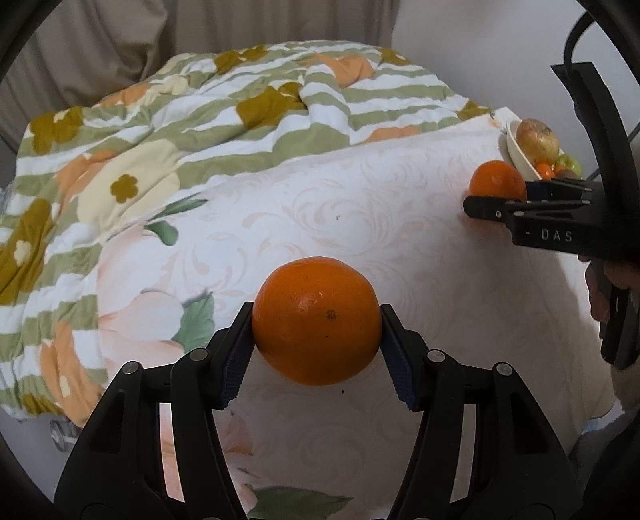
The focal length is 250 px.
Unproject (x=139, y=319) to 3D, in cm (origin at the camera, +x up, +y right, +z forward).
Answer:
(-5.3, -12.8, 13.6)

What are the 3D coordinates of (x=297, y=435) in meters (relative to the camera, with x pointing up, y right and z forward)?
(-0.112, -0.012, 0.113)

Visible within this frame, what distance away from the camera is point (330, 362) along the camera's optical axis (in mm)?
84

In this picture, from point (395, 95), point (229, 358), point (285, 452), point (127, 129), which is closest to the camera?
point (229, 358)

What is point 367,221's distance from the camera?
0.602 feet

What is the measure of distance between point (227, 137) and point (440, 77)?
997 millimetres

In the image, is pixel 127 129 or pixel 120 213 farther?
pixel 127 129

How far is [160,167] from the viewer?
0.427m

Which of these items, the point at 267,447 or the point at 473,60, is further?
the point at 473,60

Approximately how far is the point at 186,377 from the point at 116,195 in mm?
511

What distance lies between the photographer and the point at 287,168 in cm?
21.3

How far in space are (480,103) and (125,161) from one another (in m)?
1.208

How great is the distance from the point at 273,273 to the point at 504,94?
41.53 inches

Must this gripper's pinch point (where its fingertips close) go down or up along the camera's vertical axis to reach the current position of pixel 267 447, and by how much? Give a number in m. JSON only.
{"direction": "down", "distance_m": 0.086}

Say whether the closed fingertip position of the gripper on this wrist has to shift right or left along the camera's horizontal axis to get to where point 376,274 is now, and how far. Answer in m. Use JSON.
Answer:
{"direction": "right", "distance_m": 0.039}

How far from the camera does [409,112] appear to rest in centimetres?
55.3

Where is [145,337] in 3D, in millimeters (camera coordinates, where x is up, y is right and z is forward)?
(-64, -119, 130)

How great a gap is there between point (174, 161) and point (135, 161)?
0.309ft

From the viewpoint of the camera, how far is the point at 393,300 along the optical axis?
0.512ft

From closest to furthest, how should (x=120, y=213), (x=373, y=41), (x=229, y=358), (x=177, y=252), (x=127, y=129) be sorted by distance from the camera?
1. (x=229, y=358)
2. (x=177, y=252)
3. (x=120, y=213)
4. (x=127, y=129)
5. (x=373, y=41)

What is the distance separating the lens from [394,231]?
18.1 cm

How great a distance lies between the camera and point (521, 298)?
0.158 meters

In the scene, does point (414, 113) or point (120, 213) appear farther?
point (414, 113)

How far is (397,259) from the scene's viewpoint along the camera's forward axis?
0.559 feet

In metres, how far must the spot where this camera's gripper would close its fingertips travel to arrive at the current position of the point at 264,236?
0.070

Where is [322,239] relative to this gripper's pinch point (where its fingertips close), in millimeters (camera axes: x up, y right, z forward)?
(39, 3, 44)

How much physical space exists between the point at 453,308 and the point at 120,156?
645 millimetres
